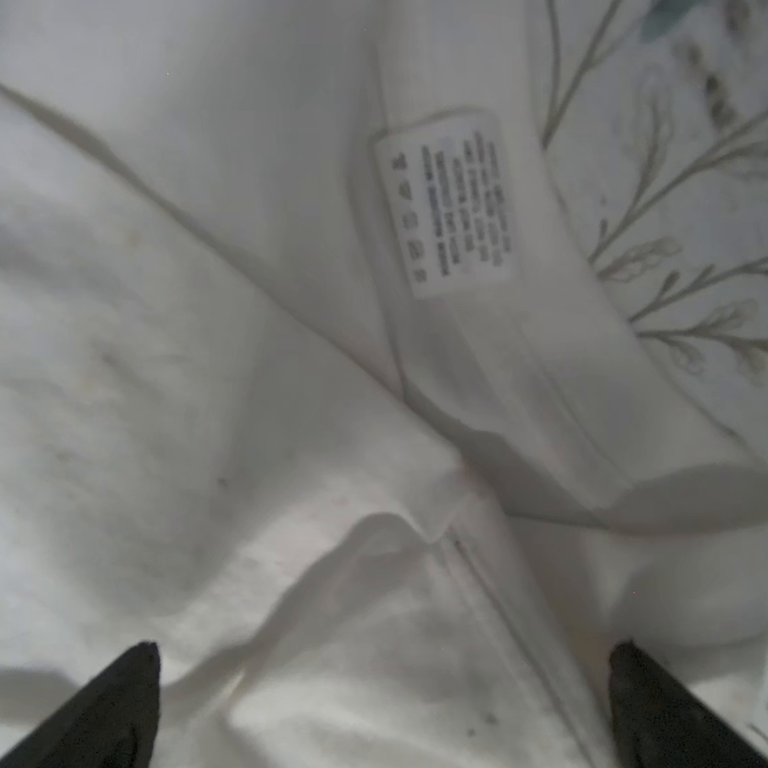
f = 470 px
If you want to line up with the printed label at column 438, row 201, is it a left or a right move?
right
How far must the end effector move forward until its tips are level with the printed label at column 438, row 201?
3.9 cm
I want to point straight at the printed label at column 438, row 201. In my camera view, up or down?
up
